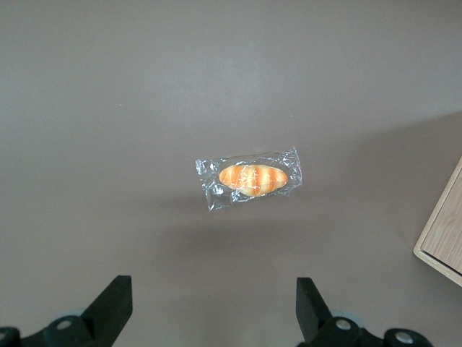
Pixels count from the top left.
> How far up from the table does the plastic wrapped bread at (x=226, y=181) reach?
The plastic wrapped bread at (x=226, y=181) rises 28mm from the table.
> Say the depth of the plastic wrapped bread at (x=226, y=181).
As far as I can tell, the plastic wrapped bread at (x=226, y=181) is 542mm from the camera.
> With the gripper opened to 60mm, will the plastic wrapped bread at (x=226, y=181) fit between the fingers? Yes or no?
No.
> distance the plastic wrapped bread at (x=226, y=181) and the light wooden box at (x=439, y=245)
Measured point to point, the plastic wrapped bread at (x=226, y=181) and the light wooden box at (x=439, y=245) are 432mm apart.
